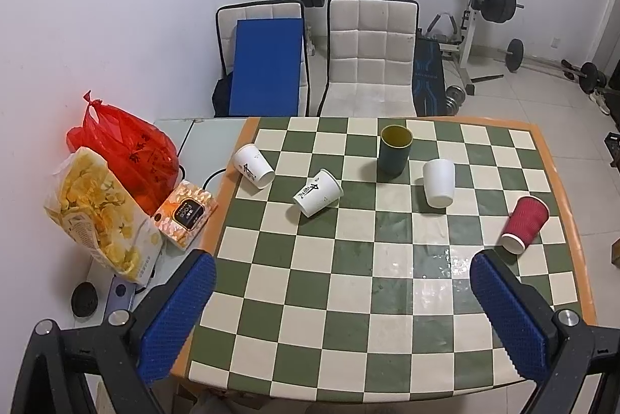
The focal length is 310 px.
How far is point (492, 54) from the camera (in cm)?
243.3
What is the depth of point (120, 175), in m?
0.535
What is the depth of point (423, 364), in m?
0.447
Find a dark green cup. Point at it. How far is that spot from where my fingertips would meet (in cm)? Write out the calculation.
Where the fingertips would meet: at (340, 242), depth ≈ 13.1 cm
Dark green cup: at (396, 140), depth ≈ 69.1 cm
Forward = object depth - fingertip depth = 69.1 - 13.1 = 56.0 cm
Right of the fingertips ≈ 12.3 cm
Down from the fingertips ≈ -8.1 cm
Total distance = √(forward² + right² + down²) = √(56.0² + 12.3² + (-8.1)²) = 57.9 cm
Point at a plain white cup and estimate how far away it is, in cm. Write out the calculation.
Position in the image: (439, 172)
Edges: (437, 159), (441, 208)
Apparent span = √((441 - 437)² + (208 - 159)²) = 49 px
Real span ≈ 10.5 cm
Depth = focal length · real span / apparent span = 310 · 10.5 / 49 = 66.4 cm
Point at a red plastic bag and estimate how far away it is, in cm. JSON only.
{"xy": [137, 151], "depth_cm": 58.7}
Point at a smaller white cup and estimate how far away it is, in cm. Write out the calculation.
Position in the image: (320, 190)
Edges: (298, 206), (336, 180)
Apparent span = √((336 - 298)² + (206 - 180)²) = 46 px
Real span ≈ 9.3 cm
Depth = focal length · real span / apparent span = 310 · 9.3 / 46 = 62.7 cm
